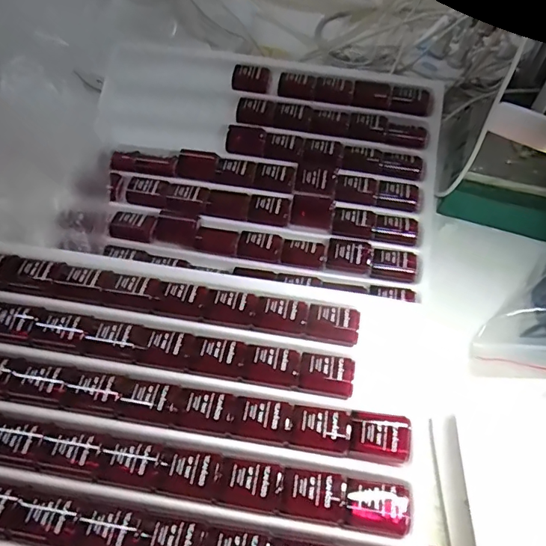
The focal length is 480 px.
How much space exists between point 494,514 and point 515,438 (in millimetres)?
53

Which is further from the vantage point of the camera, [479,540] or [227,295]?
[227,295]

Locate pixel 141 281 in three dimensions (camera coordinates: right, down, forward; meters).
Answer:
(-0.106, 0.007, 0.387)

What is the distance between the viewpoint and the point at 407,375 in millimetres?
361

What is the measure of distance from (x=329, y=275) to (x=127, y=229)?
0.205 meters

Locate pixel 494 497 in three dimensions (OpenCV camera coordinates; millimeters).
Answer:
(144, 147, 312)

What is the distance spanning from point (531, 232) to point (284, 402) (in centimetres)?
31.1

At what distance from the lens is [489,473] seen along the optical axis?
0.319 m

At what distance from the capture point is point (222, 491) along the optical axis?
12.08 inches

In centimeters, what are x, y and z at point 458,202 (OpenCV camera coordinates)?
(19.1, -7.3, 49.3)

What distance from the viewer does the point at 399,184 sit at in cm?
49.2

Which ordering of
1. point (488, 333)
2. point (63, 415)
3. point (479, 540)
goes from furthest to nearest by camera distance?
point (488, 333) → point (63, 415) → point (479, 540)

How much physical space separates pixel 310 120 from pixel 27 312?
1.138 feet

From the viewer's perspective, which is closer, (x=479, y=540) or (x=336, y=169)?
(x=479, y=540)

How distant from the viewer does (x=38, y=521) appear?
0.301 metres

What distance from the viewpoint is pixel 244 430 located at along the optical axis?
33.0 cm

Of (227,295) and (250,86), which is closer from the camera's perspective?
(227,295)

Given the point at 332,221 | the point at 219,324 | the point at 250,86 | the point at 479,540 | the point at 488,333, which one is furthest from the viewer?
the point at 250,86

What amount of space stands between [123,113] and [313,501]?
460mm

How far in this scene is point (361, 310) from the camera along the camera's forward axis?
0.387m

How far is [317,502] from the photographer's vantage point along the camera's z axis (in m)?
0.302

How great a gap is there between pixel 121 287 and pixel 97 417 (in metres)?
0.100

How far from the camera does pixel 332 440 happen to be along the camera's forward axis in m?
0.325
